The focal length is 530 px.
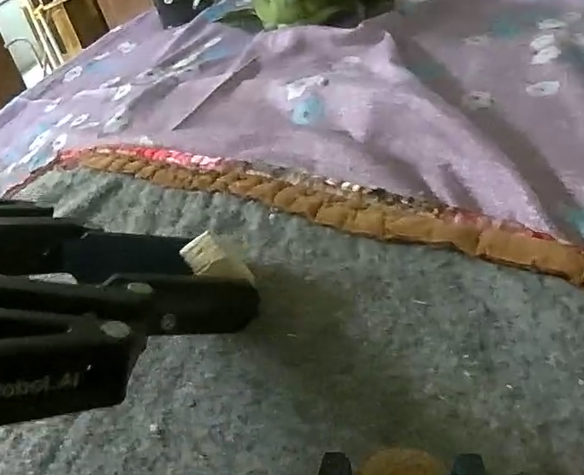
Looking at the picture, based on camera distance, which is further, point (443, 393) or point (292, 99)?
point (292, 99)

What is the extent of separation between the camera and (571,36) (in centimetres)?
30.0

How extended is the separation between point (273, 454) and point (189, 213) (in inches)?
5.02

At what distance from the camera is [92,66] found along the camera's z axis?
0.56 meters

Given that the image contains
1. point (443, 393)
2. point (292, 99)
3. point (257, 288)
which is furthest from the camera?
point (292, 99)

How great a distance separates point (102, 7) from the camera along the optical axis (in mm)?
1716

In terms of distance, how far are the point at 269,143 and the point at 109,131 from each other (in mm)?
172

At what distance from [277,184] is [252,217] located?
0.063 feet

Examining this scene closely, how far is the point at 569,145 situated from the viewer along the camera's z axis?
0.690 ft

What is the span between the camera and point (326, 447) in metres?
0.14

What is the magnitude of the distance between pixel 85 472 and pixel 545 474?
0.468ft

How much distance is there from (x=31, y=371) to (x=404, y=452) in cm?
8.2

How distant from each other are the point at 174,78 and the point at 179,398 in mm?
307

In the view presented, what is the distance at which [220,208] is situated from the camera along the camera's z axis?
232 millimetres

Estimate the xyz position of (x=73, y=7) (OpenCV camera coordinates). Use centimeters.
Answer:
(-98.2, -103.3, 202.9)

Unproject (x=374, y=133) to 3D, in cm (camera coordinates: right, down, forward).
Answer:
(3.7, -4.9, 24.3)

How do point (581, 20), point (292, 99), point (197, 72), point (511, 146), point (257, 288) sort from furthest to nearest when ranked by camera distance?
point (197, 72) → point (581, 20) → point (292, 99) → point (511, 146) → point (257, 288)

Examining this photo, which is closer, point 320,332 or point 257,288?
point 320,332

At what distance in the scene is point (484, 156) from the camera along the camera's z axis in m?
0.20

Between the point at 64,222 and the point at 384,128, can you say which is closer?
the point at 64,222

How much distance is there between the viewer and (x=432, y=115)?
228mm

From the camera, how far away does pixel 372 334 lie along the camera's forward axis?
15.8 centimetres

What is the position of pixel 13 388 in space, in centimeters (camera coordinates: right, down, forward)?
(-5.9, 2.8, 9.5)
